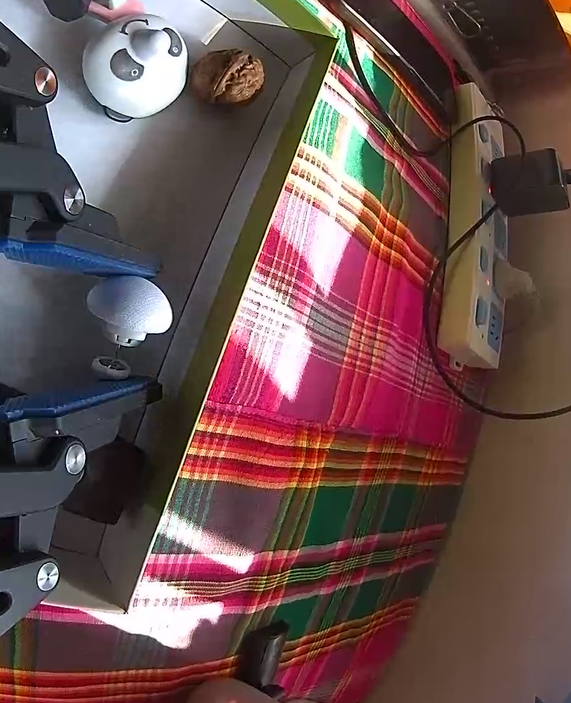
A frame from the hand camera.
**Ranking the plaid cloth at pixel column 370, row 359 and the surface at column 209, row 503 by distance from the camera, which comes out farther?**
the plaid cloth at pixel column 370, row 359

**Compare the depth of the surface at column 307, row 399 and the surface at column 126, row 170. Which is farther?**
the surface at column 307, row 399

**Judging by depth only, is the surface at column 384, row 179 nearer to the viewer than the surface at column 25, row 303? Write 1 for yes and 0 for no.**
0

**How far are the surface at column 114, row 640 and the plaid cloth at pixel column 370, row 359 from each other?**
7.6 inches

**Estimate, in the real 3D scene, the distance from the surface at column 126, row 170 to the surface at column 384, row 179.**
6.2 inches

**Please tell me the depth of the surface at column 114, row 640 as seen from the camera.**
5.1 inches

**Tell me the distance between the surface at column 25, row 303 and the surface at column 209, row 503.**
4.2 inches

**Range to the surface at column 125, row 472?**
4.3 inches

